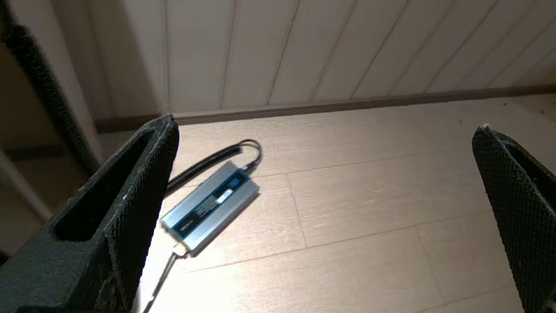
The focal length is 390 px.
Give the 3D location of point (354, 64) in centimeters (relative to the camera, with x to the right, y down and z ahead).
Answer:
(18.7, -22.7, 95.9)

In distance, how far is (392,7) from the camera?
80.8cm

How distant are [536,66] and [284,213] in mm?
926

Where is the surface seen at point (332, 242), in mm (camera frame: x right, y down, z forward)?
(129, 205, 944)

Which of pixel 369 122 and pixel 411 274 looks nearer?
pixel 411 274

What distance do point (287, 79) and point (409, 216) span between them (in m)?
0.47

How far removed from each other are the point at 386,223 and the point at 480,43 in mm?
533

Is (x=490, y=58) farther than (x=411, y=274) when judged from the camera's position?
Yes

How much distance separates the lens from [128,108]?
0.93 meters

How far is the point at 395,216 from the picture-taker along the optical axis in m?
1.01

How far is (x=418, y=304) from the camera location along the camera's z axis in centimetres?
91.7

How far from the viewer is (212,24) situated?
754 mm

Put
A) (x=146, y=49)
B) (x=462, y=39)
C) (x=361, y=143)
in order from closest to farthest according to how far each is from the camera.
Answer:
(x=146, y=49) → (x=462, y=39) → (x=361, y=143)

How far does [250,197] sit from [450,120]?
683 mm

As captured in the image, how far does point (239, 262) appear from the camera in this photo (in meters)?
0.89

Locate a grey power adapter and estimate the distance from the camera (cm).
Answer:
(210, 208), 90.5 cm

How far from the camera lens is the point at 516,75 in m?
1.22

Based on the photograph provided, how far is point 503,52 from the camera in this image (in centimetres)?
108.2
